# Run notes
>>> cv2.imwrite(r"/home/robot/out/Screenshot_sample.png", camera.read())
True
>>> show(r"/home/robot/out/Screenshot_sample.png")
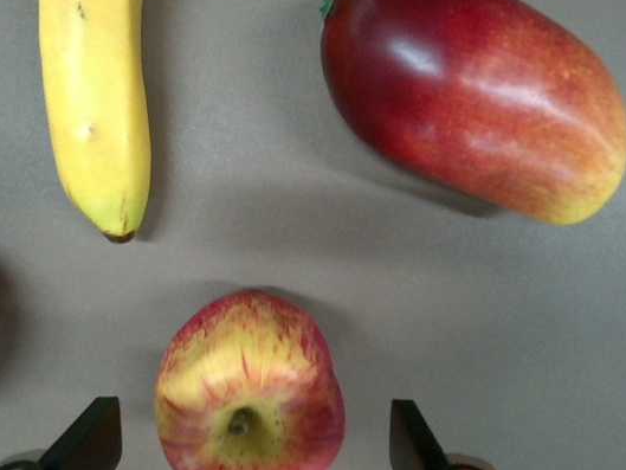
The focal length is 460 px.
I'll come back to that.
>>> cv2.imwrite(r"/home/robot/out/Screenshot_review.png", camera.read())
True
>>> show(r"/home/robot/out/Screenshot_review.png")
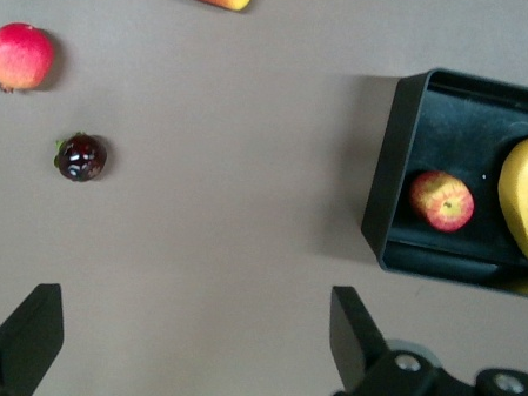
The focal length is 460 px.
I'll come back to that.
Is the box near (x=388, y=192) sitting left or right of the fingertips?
Right, as far as I can tell.
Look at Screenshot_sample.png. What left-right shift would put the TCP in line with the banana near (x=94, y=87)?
For the banana near (x=94, y=87): 56 millimeters left.
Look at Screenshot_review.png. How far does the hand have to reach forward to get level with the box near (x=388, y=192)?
Around 380 millimeters to go.
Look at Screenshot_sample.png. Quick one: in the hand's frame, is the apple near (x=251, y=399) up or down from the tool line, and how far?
Offset is 16 millimeters up.
